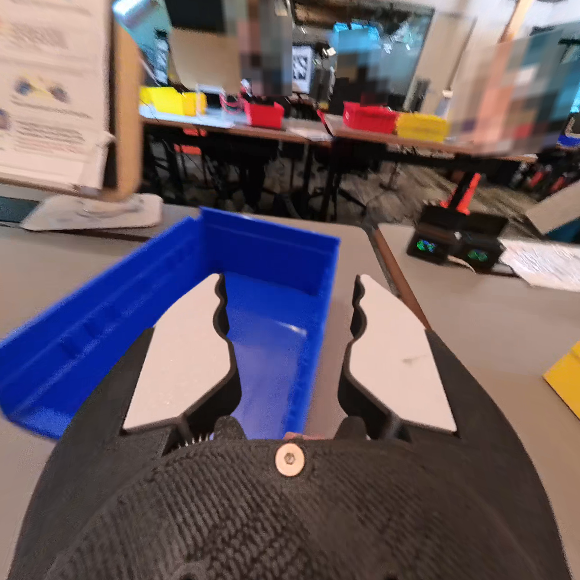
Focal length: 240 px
Relative to the camera, point (356,224) sits at a depth of 90.2 in.
From the camera's viewpoint, the farther of the yellow bin at pixel (565,383) and point (433,25) is point (433,25).
The depth at point (428,455) is 2.1 in.
Between point (220,212) and point (308,154), the lens is nearest to point (220,212).
The nearer to the camera, of the blue bin at pixel (270,251) and point (428,462), is point (428,462).
Point (465,340) has a depth from the camera of 13.2 in.
The yellow bin at pixel (565,383) and point (428,455) are 14.4 in apart.
